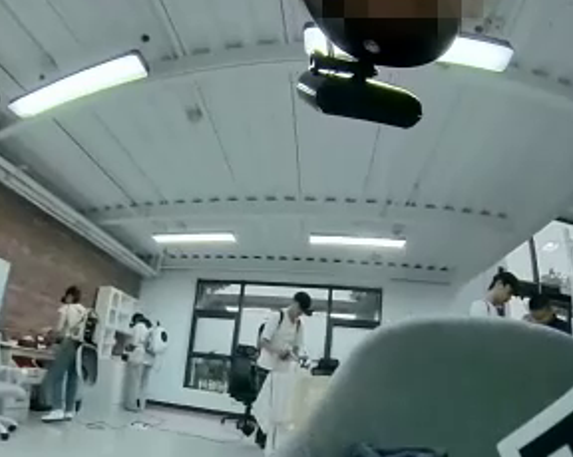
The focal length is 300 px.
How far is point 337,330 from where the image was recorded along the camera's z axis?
4.72 m

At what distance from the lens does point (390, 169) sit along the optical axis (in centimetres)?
317.0

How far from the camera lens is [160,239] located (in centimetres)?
405.9

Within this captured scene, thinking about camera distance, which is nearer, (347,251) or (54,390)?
(54,390)

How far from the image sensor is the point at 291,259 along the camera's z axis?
530.1 centimetres

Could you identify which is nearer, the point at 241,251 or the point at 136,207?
the point at 136,207

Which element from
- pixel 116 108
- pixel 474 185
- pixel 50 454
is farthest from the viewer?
pixel 474 185

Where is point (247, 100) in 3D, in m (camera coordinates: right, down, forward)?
(-0.296, -1.065, 2.564)

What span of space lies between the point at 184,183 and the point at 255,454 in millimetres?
3097

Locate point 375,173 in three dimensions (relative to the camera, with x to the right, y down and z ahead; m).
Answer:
(0.906, -0.586, 3.255)

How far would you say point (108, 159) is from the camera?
318.4 centimetres

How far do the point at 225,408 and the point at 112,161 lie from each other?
400.3 cm

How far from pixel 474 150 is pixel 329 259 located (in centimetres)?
301.4

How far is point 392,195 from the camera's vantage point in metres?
3.54

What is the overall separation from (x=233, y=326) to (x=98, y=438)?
3.06 metres

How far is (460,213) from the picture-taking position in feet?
11.86

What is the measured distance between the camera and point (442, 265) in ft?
16.31

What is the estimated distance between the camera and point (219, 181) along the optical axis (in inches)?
140.43

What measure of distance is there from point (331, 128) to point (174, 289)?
390.0 cm

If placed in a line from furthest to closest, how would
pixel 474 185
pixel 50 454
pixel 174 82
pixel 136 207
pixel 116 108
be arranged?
pixel 136 207, pixel 474 185, pixel 116 108, pixel 174 82, pixel 50 454

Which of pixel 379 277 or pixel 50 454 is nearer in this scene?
pixel 50 454

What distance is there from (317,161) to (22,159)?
3347 millimetres

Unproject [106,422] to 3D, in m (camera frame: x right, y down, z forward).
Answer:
(-2.025, 2.036, 2.491)
